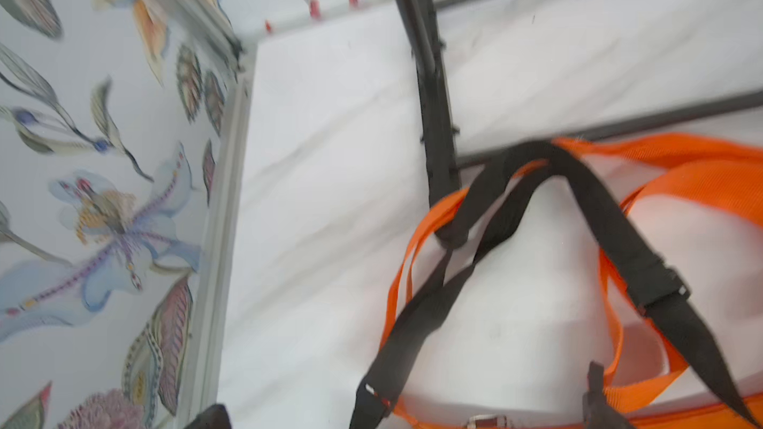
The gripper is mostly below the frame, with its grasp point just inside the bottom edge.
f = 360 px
(1) Moving forward 80 mm along where it's aimed, does the hand stay short of the black strap at pixel [656, 290]?
Solution: yes
(2) To center the gripper on the black strap at pixel [656, 290], go left or right?
Solution: right
